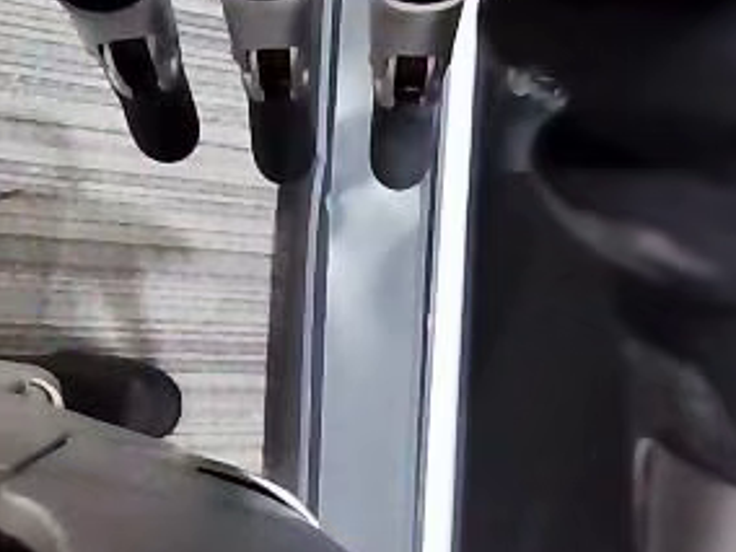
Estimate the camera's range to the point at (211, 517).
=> 4.0 inches
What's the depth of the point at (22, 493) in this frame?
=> 4.0 inches
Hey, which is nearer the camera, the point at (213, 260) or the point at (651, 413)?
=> The point at (651, 413)
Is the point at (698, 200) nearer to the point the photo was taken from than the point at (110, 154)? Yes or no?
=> Yes
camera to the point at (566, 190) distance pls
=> 2.8 inches
